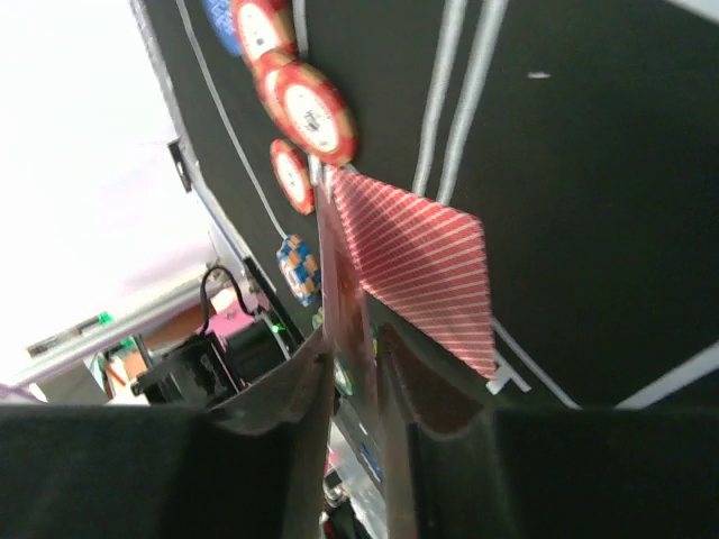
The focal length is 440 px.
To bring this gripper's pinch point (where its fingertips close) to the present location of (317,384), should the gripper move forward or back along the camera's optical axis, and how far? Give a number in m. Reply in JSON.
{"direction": "back", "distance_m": 0.046}

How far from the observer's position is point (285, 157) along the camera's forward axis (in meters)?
0.217

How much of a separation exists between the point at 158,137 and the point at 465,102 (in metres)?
0.572

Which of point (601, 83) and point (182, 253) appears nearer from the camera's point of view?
point (601, 83)

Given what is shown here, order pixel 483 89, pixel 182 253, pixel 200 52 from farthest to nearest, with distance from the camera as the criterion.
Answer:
pixel 182 253 → pixel 200 52 → pixel 483 89

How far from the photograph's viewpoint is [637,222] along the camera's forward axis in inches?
3.08

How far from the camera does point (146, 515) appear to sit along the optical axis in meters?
0.031

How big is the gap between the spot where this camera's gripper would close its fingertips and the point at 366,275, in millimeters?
60

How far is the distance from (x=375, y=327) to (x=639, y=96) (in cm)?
17.4

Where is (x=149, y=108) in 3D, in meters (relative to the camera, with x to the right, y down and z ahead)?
(-0.257, -0.203, 0.535)

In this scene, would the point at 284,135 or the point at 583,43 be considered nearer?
the point at 583,43

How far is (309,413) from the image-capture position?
0.093 metres

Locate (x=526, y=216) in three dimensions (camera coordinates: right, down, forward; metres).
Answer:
(0.038, -0.013, 0.101)

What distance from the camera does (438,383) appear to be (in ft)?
0.302

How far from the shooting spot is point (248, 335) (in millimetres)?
465

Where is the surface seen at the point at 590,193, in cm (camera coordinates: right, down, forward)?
(4.4, -1.5, 8.4)

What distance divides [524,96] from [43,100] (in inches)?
21.50

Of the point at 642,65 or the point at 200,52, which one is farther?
the point at 200,52

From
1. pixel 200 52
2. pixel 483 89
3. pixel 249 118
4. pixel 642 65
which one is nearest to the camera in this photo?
pixel 642 65

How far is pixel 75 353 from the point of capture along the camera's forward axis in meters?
0.742

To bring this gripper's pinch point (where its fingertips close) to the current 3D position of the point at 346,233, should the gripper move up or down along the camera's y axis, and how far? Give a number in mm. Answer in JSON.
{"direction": "up", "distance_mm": 38}

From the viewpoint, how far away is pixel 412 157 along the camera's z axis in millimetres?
129

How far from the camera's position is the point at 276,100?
0.169 metres

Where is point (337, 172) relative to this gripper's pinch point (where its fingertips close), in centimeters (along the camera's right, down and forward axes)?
(-0.8, -6.1, 3.0)

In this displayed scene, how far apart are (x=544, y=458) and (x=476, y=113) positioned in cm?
8.5

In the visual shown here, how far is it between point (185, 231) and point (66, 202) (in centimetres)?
18.8

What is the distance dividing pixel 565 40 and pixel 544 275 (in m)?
0.051
